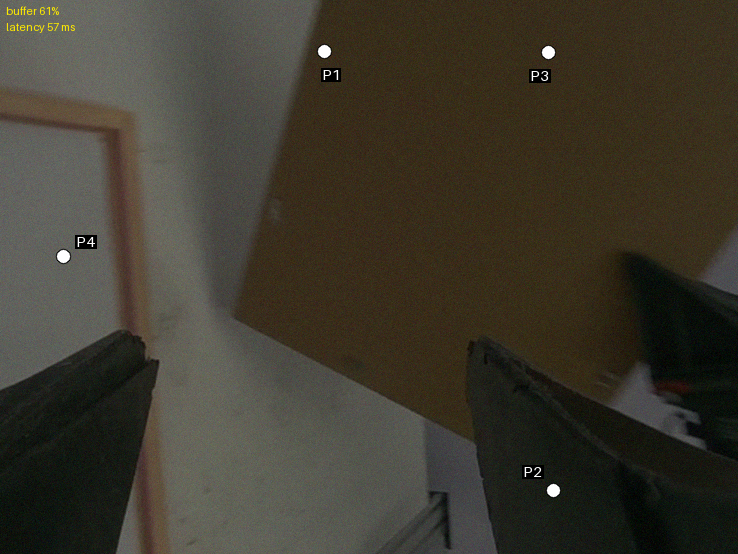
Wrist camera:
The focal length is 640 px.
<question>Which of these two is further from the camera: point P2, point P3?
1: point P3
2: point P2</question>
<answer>1</answer>
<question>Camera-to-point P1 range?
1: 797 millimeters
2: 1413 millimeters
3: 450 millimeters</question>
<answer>3</answer>
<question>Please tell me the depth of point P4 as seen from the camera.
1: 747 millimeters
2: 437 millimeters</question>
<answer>2</answer>
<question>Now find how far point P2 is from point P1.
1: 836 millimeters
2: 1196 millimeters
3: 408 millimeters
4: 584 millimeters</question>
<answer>3</answer>
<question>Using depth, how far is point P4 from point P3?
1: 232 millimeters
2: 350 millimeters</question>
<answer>2</answer>
